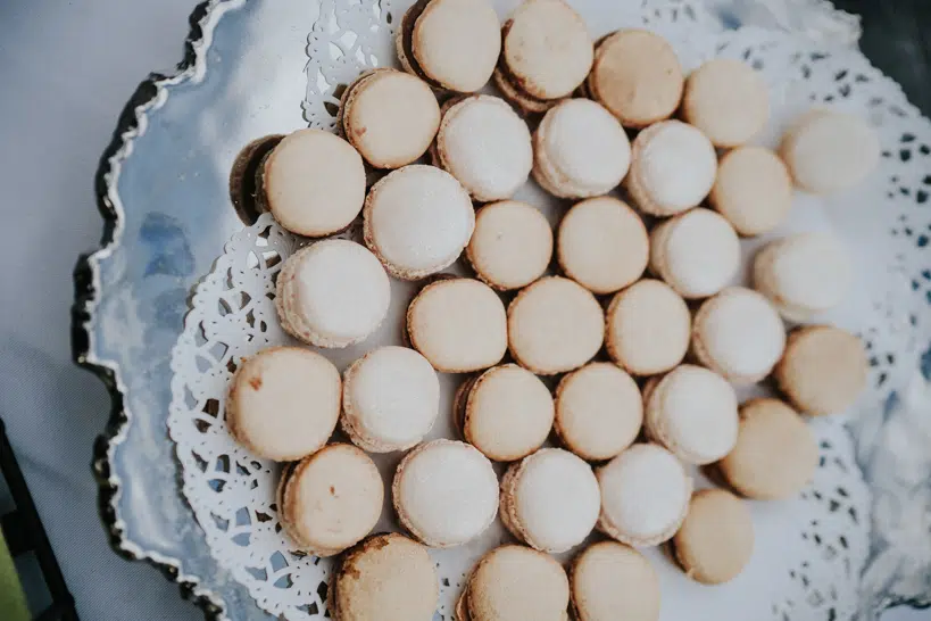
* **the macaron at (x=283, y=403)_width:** 45 millimeters
